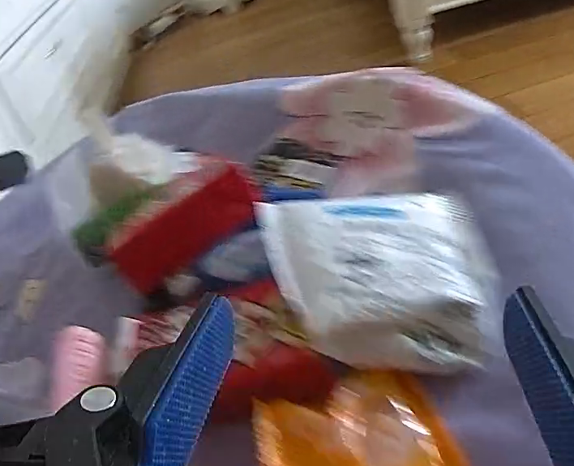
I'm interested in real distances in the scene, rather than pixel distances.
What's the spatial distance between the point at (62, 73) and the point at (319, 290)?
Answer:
Roughly 5.3 ft.
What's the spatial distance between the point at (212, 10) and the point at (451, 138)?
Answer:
Roughly 8.3 ft.
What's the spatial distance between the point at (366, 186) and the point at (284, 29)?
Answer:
Roughly 6.2 ft.
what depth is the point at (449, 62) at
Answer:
Roughly 4.5 ft.
